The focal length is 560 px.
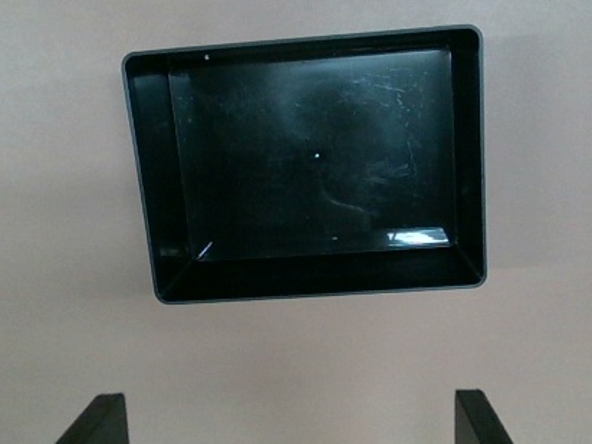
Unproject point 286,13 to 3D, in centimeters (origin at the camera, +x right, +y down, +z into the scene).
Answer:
(-0.9, -21.6, 56.8)

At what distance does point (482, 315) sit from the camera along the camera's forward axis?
629mm

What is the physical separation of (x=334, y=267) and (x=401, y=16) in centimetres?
26.8

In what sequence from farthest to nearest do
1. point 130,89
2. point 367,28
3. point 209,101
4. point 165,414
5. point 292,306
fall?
point 165,414
point 292,306
point 209,101
point 367,28
point 130,89

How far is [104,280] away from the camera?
670 millimetres

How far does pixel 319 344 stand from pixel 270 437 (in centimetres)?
14.1

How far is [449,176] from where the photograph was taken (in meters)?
0.592

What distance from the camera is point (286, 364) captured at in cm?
67.2

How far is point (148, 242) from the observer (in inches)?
20.80

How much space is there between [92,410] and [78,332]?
0.591 metres

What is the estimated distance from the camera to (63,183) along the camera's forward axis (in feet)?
2.112

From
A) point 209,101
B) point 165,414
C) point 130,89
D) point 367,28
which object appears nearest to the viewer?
point 130,89

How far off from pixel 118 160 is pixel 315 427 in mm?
395

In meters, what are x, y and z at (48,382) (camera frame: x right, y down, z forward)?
(-0.306, 0.199, 0.713)

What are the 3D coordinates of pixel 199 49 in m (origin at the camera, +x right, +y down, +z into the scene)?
(-0.087, -0.156, 0.501)

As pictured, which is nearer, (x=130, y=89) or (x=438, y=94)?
(x=130, y=89)

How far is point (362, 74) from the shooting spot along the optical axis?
22.60 inches

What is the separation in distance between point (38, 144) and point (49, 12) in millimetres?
144

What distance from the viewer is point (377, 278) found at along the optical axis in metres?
0.541

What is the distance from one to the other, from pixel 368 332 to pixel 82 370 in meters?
0.354

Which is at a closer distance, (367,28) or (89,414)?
(89,414)

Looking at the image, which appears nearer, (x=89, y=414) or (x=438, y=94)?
(x=89, y=414)

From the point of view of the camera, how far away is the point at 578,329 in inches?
24.44
